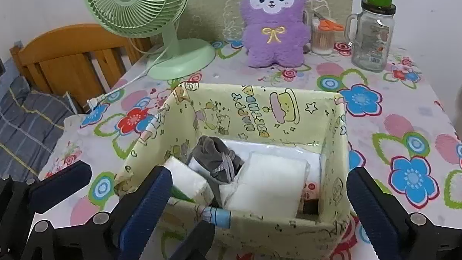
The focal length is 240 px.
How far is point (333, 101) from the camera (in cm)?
25.0
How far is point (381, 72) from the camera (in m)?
0.452
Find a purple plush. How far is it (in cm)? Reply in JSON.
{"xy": [274, 22], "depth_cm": 44.6}
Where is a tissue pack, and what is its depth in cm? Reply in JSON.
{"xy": [188, 181], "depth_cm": 19.6}
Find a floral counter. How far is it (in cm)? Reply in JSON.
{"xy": [406, 125], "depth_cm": 32.9}
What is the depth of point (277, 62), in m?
0.485
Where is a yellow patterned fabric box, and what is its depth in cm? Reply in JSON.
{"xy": [333, 144], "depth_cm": 21.7}
